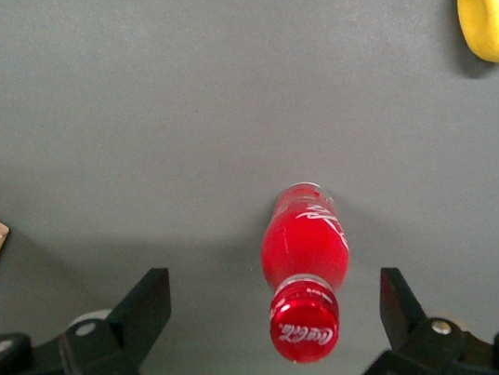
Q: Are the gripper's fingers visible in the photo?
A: Yes, two dark fingers can be seen at the bottom of the photo.
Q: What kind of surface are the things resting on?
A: A plain grey, flat surface
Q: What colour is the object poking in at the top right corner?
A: Yellow
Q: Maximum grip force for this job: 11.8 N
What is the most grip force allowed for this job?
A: The maximum grip force allowed is 11.8 N.
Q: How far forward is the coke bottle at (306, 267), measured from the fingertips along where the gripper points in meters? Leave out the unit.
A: 0.024
